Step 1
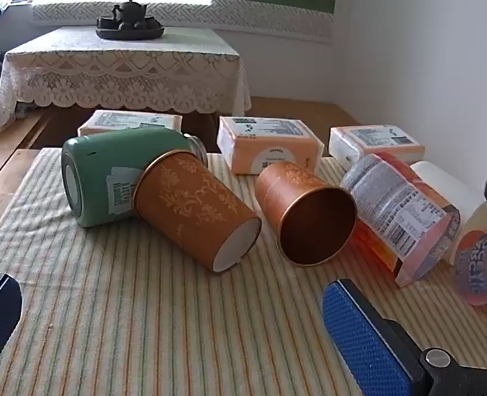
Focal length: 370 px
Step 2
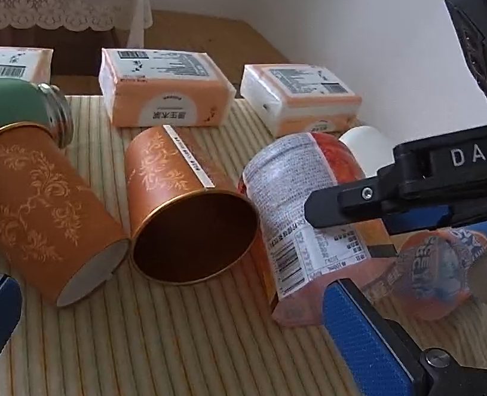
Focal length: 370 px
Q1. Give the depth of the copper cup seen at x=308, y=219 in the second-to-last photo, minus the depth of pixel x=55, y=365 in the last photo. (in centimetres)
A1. 16 centimeters

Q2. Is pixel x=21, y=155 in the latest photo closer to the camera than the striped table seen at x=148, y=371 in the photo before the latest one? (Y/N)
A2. Y

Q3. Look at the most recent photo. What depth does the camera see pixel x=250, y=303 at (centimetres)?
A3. 22 centimeters

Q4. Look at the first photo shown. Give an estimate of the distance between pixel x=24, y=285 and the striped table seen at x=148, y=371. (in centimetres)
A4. 11 centimeters

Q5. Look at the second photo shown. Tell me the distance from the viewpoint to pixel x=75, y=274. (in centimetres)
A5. 15 centimeters

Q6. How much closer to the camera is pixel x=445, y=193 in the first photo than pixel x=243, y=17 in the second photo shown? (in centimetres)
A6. 137 centimeters

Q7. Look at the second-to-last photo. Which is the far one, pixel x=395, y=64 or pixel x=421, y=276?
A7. Pixel x=395, y=64

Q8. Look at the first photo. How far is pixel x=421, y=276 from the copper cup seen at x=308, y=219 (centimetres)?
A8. 12 centimeters

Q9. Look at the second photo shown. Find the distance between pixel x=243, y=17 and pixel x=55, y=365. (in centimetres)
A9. 183 centimeters

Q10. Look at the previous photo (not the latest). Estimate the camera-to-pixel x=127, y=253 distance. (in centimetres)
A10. 28 centimeters

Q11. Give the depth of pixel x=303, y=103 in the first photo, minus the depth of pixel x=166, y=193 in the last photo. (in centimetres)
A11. 162 centimeters

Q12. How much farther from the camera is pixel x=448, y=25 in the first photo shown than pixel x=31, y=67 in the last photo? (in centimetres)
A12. 78 centimeters

